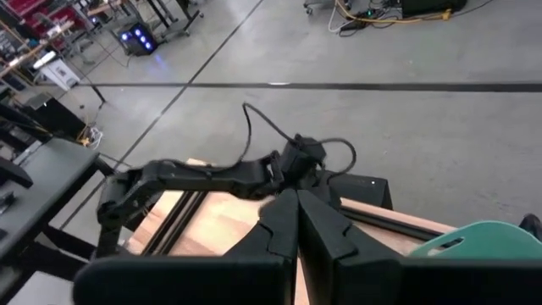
1. What's the z-distance of the spot at (437,212) from the camera? Give it in centimetres. Don't use digits.
one hundred thirty-six centimetres
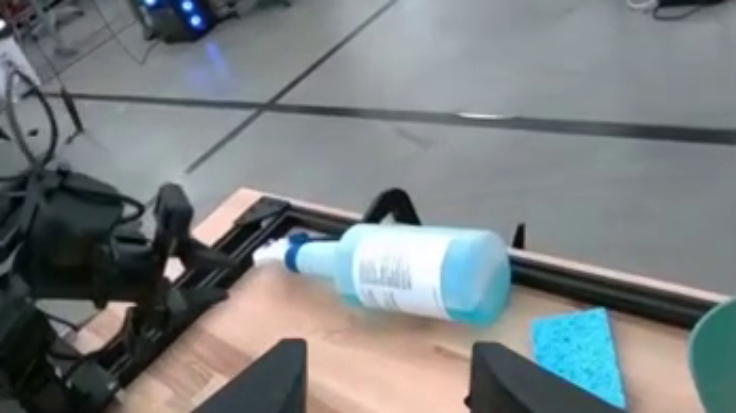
2. What's the z-distance of the spot at (69,35) from the camera? Give it in centimetres. Don't use digits.
six hundred thirty-nine centimetres
